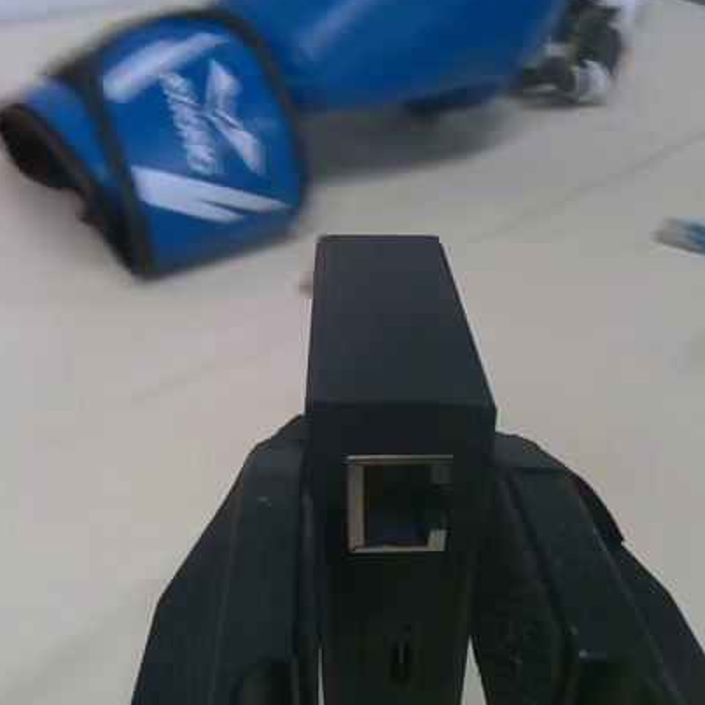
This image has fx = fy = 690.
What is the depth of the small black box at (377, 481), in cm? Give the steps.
Real size ≈ 1.9 cm
Edge pixels: (307, 481), (488, 481)
Size in pixels = 488 - 307 = 181 px
Distance from the camera = focal length * real size / size in pixels = 690 * 1.9 / 181 = 7.2 cm
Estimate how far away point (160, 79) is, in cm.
26.0
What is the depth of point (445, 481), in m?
0.07
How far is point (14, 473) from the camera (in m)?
0.20
